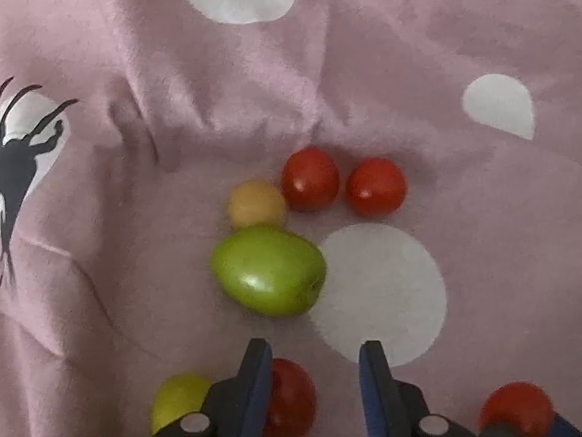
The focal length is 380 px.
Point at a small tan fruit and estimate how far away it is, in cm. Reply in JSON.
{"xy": [257, 203], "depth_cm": 15.4}
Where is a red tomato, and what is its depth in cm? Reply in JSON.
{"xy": [290, 401], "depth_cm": 12.1}
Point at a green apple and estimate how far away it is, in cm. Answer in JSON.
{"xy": [268, 270], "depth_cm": 13.4}
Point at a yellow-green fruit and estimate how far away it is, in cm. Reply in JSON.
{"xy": [178, 401], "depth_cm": 10.6}
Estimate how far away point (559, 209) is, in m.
0.199
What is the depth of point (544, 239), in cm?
19.6
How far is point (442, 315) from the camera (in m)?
0.172
